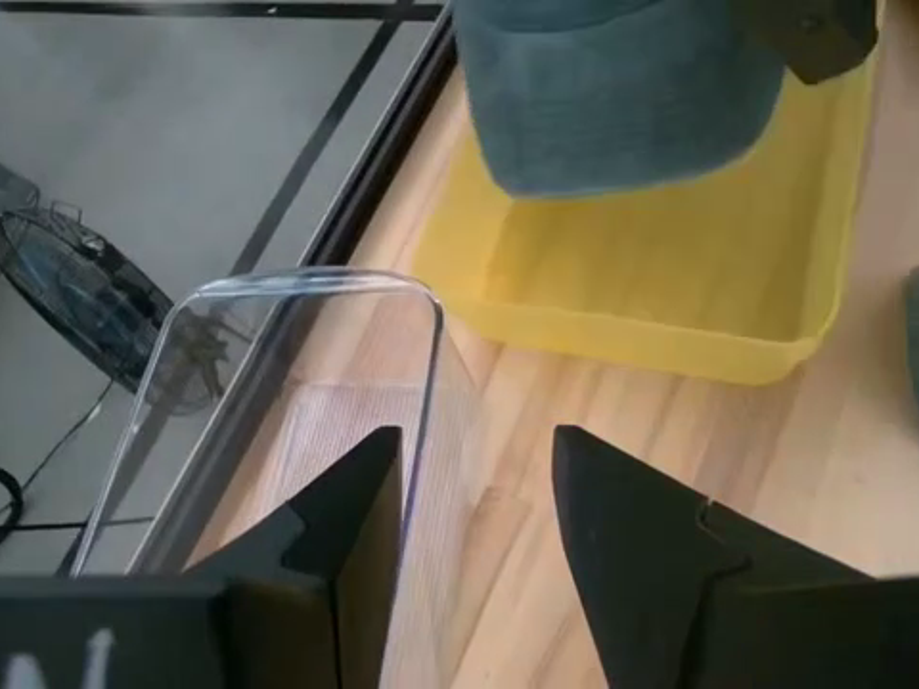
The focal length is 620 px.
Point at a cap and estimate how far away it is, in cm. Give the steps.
Position in the image: (611, 87)
Endpoints: (470, 99), (776, 99)
Apparent size = 776 - 470 = 306 px
True size ≈ 13.4 cm
Depth = focal length · true size / apparent size = 620 · 13.4 / 306 = 27.2 cm
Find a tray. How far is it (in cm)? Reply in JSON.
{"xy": [671, 268], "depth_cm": 33.4}
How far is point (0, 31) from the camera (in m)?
3.202
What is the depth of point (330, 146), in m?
1.839
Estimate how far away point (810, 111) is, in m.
0.342
